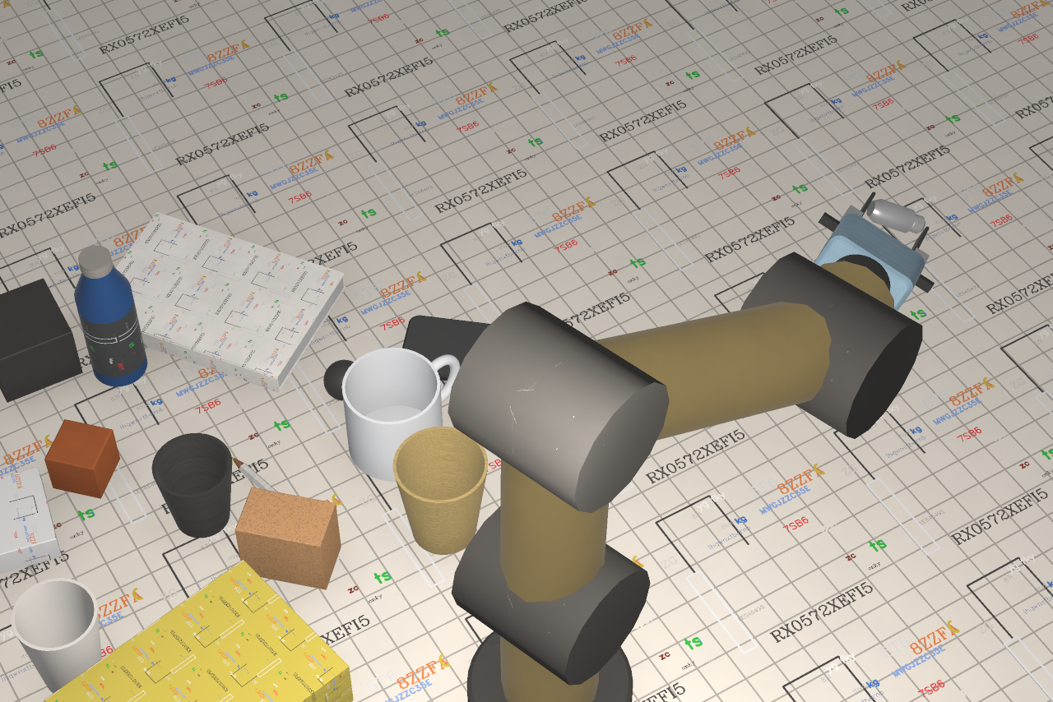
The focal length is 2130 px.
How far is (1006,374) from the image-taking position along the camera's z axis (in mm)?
2079

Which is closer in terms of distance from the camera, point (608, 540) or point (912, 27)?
point (608, 540)

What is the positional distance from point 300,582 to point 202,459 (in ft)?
0.485

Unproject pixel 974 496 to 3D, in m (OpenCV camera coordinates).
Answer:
(0.419, 0.136, 1.986)

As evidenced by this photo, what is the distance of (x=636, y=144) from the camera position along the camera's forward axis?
89.87 inches

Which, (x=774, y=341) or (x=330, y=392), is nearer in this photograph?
(x=774, y=341)

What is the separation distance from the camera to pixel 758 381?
161.6cm

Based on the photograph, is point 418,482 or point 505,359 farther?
point 418,482

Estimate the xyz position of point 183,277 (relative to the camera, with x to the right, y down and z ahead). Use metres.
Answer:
(-0.344, -0.074, 2.134)

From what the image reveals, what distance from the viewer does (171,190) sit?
224.1 centimetres

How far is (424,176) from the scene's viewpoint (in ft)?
7.392

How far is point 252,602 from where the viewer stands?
6.053 feet

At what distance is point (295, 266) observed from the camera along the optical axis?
2.142 metres

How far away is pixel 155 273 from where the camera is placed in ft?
7.012

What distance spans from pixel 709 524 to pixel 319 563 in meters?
0.363

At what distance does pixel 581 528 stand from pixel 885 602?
44.1 cm

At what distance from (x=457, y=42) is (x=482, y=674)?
0.840 meters
